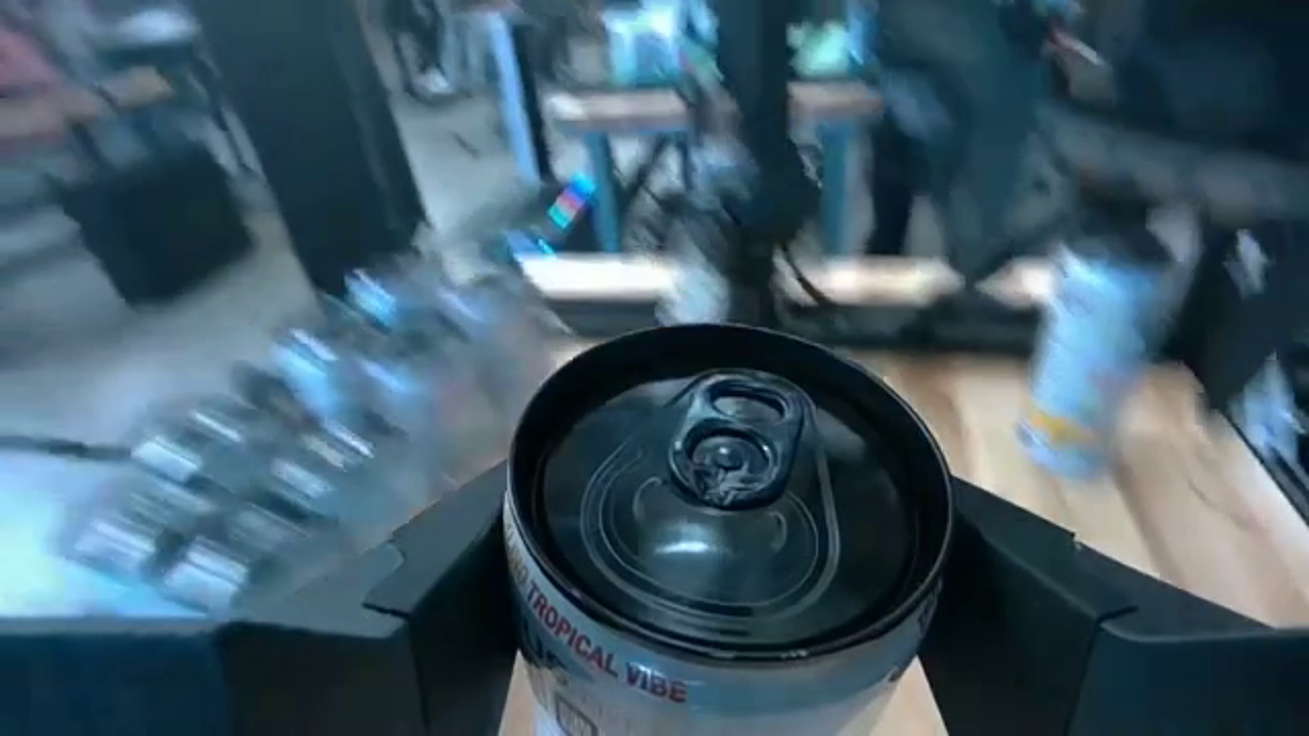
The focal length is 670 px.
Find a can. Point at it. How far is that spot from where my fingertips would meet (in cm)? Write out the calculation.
Where the fingertips would meet: at (720, 490), depth ≈ 11.0 cm
Can: at (729, 518), depth ≈ 7.8 cm
Forward = object depth − fingertip depth = 7.8 − 11.0 = -3.2 cm
Right of the fingertips ≈ -0.2 cm
Down from the fingertips ≈ -0.2 cm
Straight-line distance = √(forward² + right² + down²) = √((-3.2)² + (-0.2)² + (-0.2)²) = 3.2 cm
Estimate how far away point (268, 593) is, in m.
0.23
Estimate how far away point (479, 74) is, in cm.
482.1
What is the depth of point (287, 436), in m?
0.29
